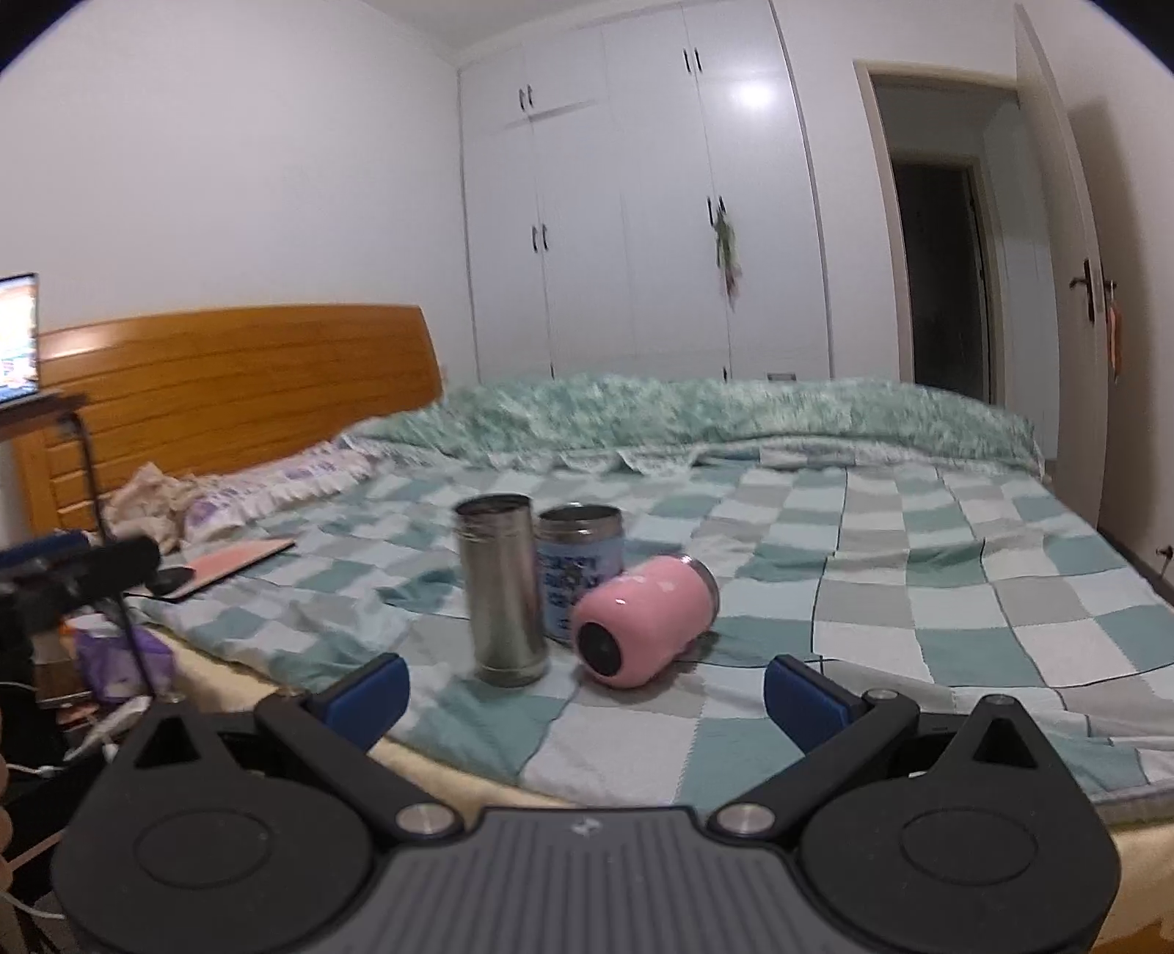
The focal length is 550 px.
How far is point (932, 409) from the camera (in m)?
1.011
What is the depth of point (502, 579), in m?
0.408
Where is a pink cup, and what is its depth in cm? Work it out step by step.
Location: (633, 624)
Endpoints: (621, 574), (671, 660)
Span in pixels = √((671 - 621)² + (660 - 574)²) = 99 px
Physical span ≈ 7.7 cm
Distance = focal length × physical span / span in pixels = 550 × 7.7 / 99 = 42.8 cm
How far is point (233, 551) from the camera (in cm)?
84.4
